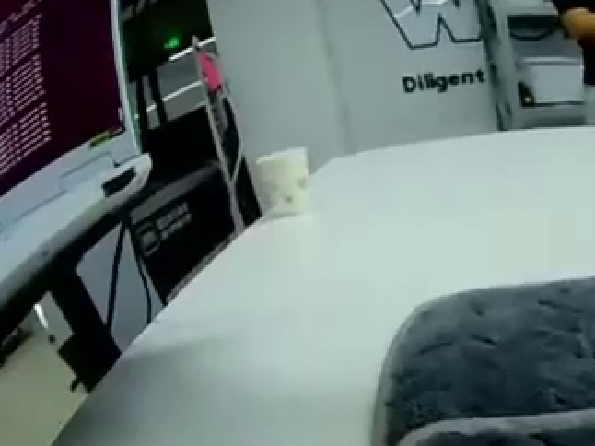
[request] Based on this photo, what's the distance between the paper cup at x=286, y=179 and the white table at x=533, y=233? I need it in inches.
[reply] 12.7 in
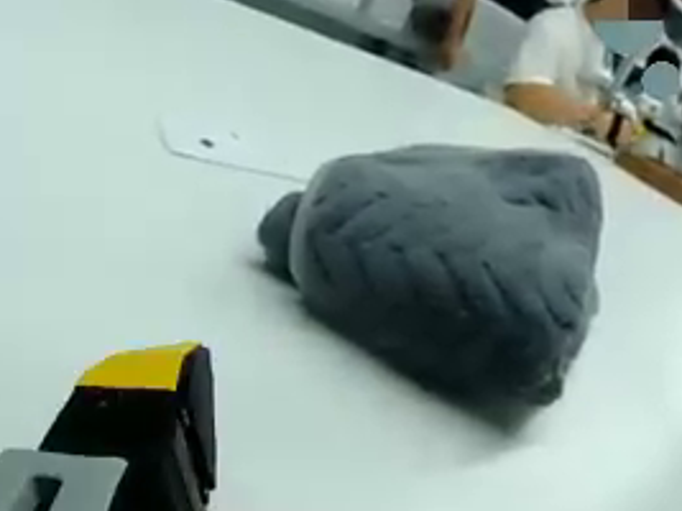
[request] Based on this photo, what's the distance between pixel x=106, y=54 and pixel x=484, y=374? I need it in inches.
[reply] 14.6 in
